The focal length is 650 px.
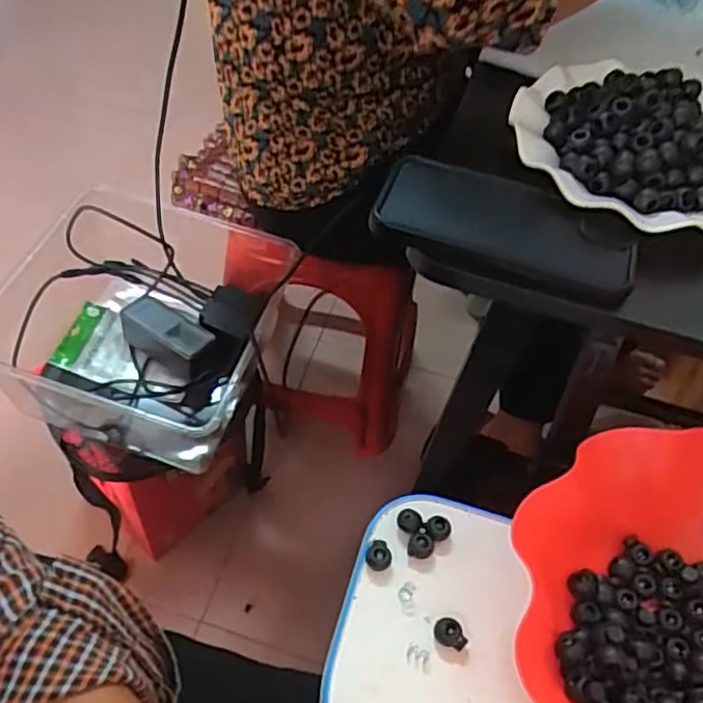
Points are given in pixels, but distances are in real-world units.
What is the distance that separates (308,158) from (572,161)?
338mm

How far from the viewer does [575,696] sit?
0.332 metres

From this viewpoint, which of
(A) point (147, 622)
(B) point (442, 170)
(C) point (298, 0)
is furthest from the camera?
(C) point (298, 0)

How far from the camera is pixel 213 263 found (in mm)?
878

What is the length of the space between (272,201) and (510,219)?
0.395 m

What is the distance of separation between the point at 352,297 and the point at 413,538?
57.9 cm

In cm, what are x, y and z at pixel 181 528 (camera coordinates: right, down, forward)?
(-27.8, 28.7, 102.0)

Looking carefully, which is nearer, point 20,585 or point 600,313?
point 20,585

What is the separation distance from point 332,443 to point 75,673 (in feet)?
2.860

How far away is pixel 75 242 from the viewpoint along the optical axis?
80.0cm

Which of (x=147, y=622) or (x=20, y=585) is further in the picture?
(x=147, y=622)

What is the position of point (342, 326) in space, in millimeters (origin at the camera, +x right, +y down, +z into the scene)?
(-24, -49, 1362)

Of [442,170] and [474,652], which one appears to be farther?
[442,170]

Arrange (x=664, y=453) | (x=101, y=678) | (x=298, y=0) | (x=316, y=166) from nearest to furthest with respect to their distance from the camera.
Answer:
(x=101, y=678) → (x=664, y=453) → (x=298, y=0) → (x=316, y=166)

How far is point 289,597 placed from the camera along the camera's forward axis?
3.327 ft

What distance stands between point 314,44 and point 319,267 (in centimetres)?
28.9

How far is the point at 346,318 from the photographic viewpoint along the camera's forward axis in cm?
136.4

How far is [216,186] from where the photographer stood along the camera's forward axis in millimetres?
918

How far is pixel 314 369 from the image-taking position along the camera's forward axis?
52.97 inches

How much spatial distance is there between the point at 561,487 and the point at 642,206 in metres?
0.195

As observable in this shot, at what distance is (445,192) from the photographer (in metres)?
0.459

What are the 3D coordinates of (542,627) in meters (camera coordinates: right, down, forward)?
(0.102, 0.150, 0.354)

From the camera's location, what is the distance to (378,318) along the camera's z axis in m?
0.995
